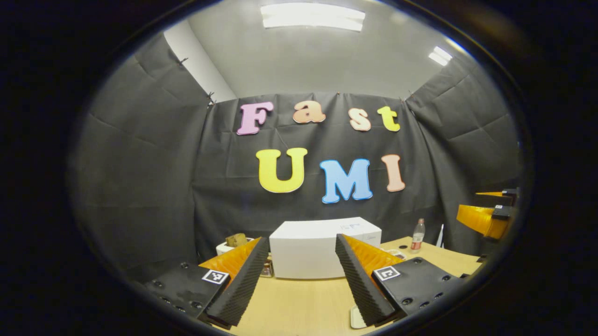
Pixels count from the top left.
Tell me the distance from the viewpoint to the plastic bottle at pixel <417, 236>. 51.6 cm.
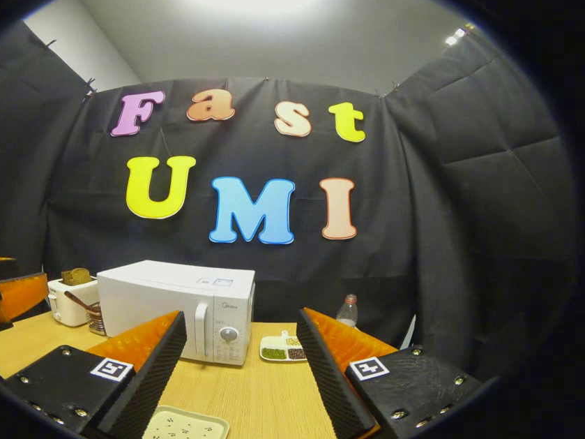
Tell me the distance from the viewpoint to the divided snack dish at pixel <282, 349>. 53.9 cm.
